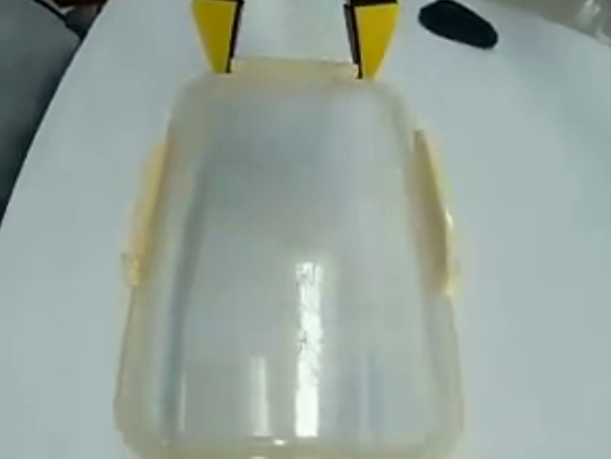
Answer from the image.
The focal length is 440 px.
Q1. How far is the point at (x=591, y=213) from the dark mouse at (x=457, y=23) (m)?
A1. About 0.274m, straight-line.

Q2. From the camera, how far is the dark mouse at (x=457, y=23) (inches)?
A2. Around 18.7in.

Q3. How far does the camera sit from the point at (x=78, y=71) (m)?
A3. Its depth is about 0.372m.

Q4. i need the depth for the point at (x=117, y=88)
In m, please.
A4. Looks like 0.363m.

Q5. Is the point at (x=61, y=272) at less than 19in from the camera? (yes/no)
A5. yes

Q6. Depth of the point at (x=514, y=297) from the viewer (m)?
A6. Maybe 0.305m.

